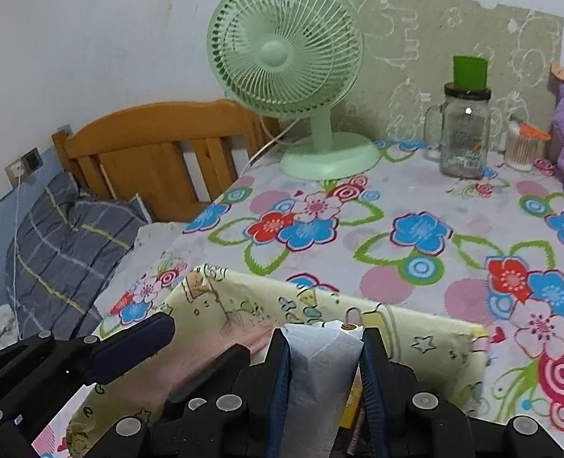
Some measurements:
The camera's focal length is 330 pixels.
Kindly provide the distance between the worktop located at <435, 220> and the yellow box located at <273, 301>. In cm, please.
Around 26.8 cm, point to point.
Which object has the greater depth, the worktop located at <435, 220> or the yellow box located at <273, 301>?
the worktop
Would you say pixel <58, 237> is behind the white cloth located at <314, 371>, depth-wise, from the camera's view? Answer yes or no.
Yes.
Say which is nearer to the lens: pixel <164, 28> or pixel <424, 283>.
That would be pixel <424, 283>.
